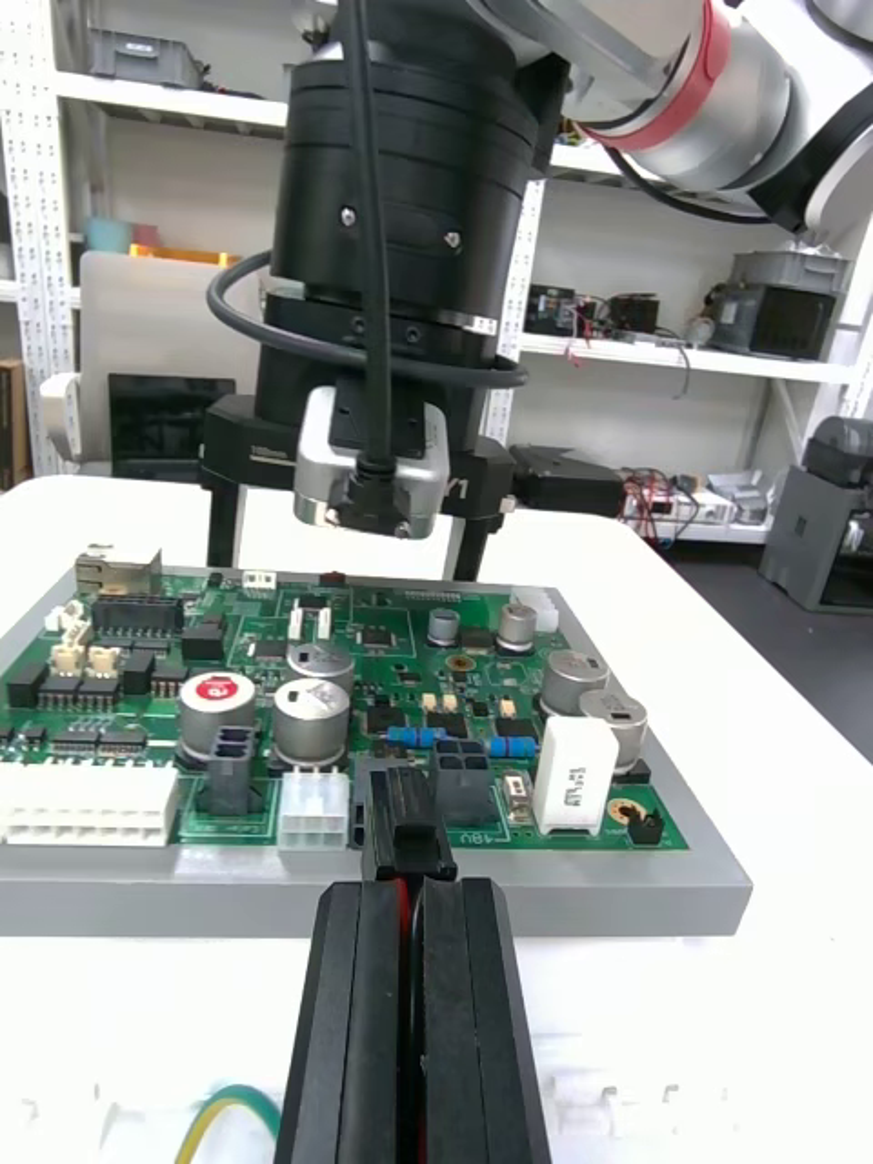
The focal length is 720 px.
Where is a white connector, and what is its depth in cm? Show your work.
Location: (308, 810)
Edges: (312, 773), (312, 848)
Apparent span = 848 - 773 = 75 px
Real span ~ 1.6 cm
Depth = focal length * real span / apparent span = 720 * 1.6 / 75 = 15.4 cm
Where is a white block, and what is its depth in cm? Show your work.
Location: (573, 773)
Edges: (563, 829), (586, 718)
Apparent span = sqrt((586 - 563)**2 + (829 - 718)**2) = 113 px
Real span ~ 2.4 cm
Depth = focal length * real span / apparent span = 720 * 2.4 / 113 = 15.3 cm
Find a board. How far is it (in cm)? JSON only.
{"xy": [408, 668], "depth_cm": 21.8}
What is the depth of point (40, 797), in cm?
13.6
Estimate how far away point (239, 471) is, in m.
0.25
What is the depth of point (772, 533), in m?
2.65
